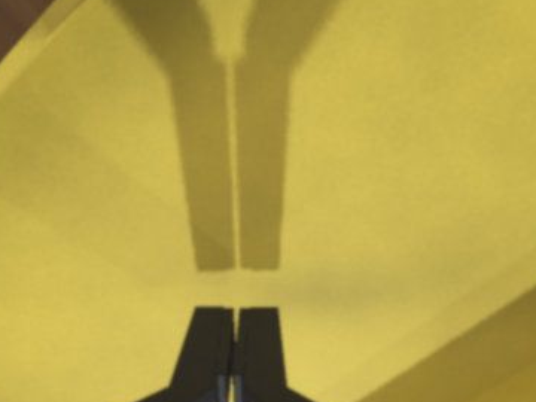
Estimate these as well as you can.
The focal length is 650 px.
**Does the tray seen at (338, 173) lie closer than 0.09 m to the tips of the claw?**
Yep.

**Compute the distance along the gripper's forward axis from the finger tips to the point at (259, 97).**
0.007 m.

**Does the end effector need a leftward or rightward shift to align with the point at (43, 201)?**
Left.

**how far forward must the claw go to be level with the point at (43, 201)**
0.007 m.

